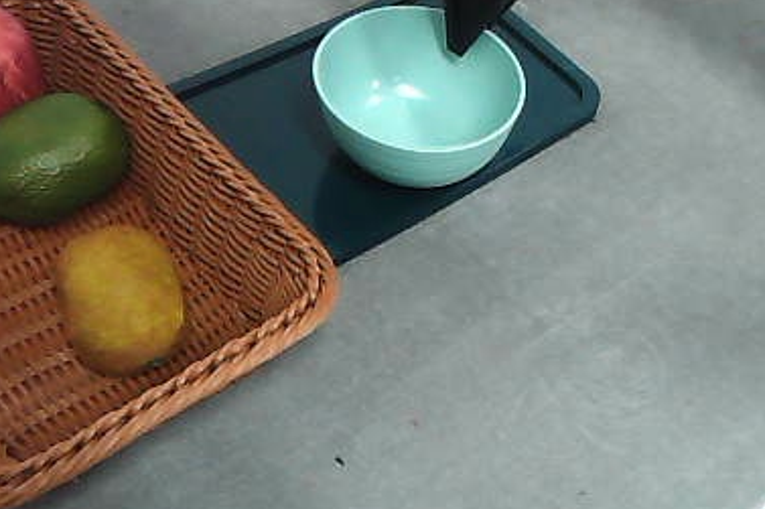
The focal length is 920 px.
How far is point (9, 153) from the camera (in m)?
0.448
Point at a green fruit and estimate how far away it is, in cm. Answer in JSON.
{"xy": [45, 157], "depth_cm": 45.2}
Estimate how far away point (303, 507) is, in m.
0.436
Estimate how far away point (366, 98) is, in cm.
56.7
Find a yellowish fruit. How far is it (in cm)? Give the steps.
Position in the image: (120, 297)
Edges: (103, 228), (141, 367)
Apparent size = sqrt((141 - 103)^2 + (367 - 228)^2) = 144 px
Real size: about 6.7 cm
Distance from the camera = focal length * real size / apparent size = 920 * 6.7 / 144 = 42.8 cm
